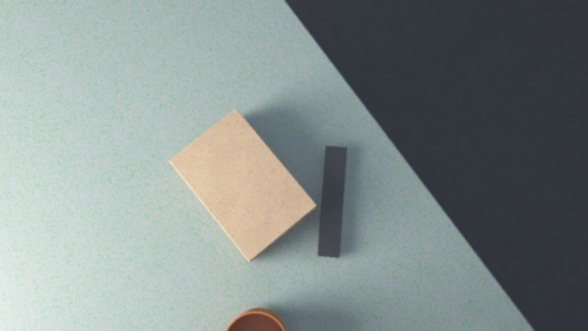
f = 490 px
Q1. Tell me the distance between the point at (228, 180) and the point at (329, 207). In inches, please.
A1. 4.6

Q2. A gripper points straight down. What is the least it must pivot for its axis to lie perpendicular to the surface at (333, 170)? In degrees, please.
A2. 0

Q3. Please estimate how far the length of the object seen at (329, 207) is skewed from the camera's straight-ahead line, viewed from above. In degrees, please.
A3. 4

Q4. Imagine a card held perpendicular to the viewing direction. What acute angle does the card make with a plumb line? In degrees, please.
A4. 80

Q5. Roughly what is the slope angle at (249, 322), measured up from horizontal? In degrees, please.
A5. 0

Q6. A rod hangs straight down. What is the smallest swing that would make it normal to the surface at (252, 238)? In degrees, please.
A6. 0

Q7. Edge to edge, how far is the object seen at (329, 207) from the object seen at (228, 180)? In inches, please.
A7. 0.2

